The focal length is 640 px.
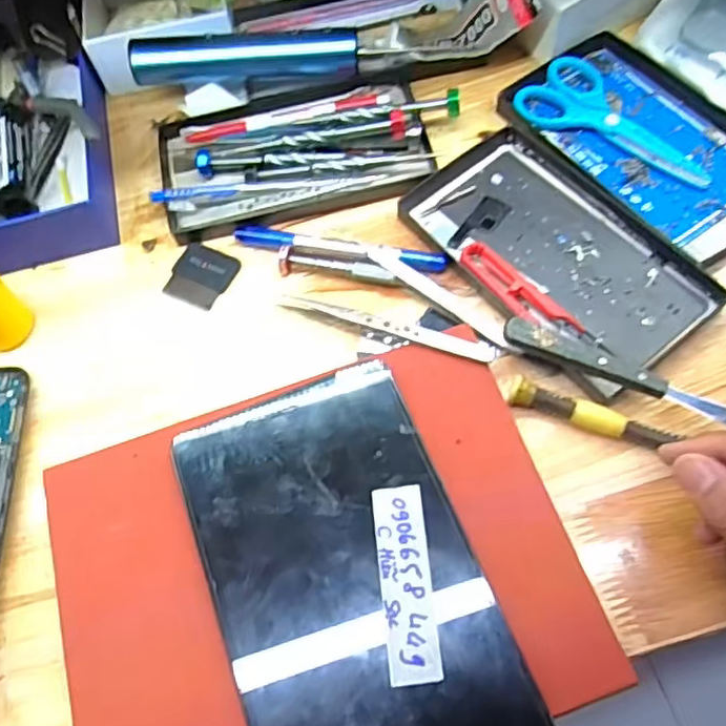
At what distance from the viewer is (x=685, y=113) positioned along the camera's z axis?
41.8 centimetres

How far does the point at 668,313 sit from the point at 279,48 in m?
0.297

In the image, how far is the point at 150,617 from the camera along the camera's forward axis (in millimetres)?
306

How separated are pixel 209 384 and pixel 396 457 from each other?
124 mm

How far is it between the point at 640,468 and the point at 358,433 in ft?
0.478

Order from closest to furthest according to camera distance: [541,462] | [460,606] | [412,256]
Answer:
1. [460,606]
2. [541,462]
3. [412,256]

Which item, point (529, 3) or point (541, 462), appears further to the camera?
point (529, 3)

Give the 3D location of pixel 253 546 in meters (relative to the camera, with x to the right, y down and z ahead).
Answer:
(-0.054, 0.090, 0.311)

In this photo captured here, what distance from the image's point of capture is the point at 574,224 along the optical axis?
1.284 feet

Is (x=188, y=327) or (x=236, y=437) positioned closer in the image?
(x=236, y=437)

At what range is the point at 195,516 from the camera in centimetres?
31.9

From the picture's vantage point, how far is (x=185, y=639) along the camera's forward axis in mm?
300

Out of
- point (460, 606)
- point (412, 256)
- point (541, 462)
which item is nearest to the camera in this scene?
point (460, 606)

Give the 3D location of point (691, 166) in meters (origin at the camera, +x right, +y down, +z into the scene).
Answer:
(0.201, -0.120, 0.399)

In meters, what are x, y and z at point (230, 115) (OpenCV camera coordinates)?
(-0.091, -0.171, 0.447)

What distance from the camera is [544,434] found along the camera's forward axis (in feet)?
1.110

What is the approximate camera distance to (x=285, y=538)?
31.2cm

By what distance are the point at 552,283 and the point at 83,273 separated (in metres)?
0.291

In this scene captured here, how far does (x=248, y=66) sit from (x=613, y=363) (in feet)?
1.032

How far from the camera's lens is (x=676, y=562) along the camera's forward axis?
0.310m

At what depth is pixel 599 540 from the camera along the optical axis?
1.035 feet

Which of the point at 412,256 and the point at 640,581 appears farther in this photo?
the point at 412,256
